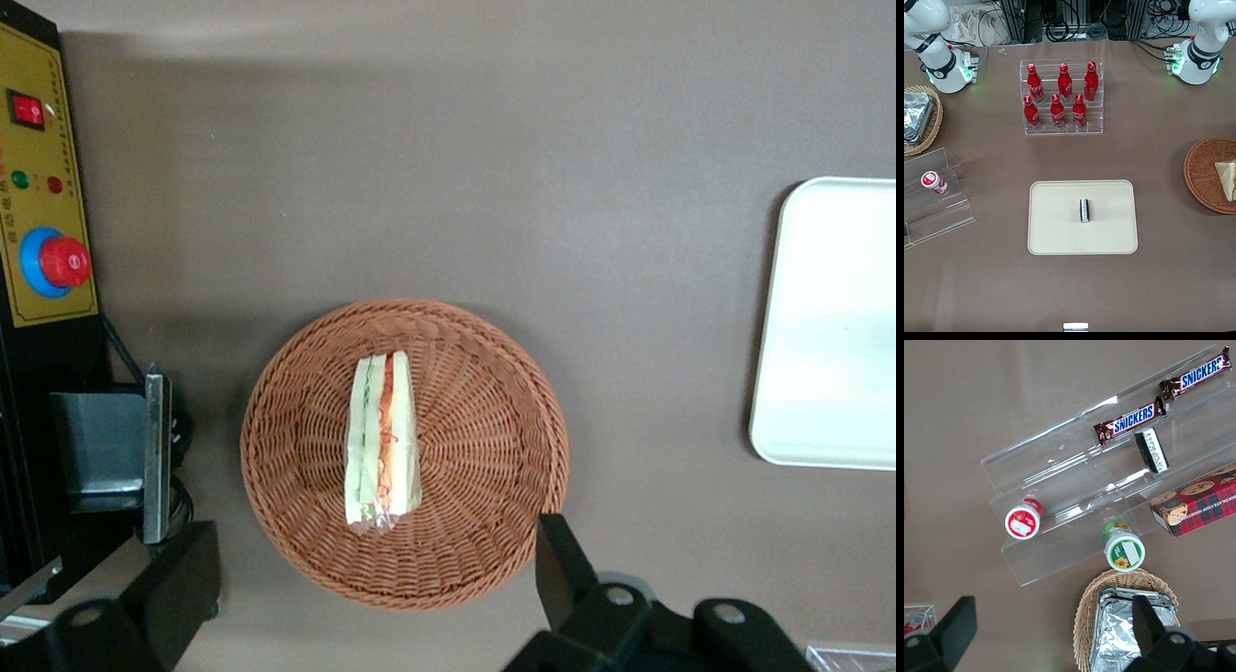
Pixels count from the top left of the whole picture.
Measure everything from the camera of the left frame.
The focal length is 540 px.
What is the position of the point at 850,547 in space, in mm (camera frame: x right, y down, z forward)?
(392, 202, 532)

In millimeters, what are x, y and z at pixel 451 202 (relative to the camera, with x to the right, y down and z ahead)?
(0, -129, 498)

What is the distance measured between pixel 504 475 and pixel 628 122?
13.50 inches

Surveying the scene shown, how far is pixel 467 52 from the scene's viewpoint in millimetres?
477

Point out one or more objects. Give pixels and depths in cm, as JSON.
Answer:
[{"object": "sandwich", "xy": [382, 434], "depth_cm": 44.5}, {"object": "basket", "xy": [476, 462], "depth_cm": 52.6}, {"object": "tray", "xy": [826, 322], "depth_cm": 49.7}]

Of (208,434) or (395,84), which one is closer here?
(395,84)

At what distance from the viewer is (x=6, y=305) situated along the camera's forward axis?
15.88 inches

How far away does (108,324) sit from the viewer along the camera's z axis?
52.0 centimetres

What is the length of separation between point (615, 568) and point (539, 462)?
0.156 metres

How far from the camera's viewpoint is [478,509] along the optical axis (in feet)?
1.727

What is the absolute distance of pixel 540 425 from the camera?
48.2cm

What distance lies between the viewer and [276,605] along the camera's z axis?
22.47 inches

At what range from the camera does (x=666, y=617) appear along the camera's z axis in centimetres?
10.6

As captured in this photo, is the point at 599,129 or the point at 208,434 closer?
the point at 599,129

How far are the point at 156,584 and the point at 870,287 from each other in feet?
1.934

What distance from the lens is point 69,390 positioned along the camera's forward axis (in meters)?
0.467

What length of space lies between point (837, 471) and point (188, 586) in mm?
590
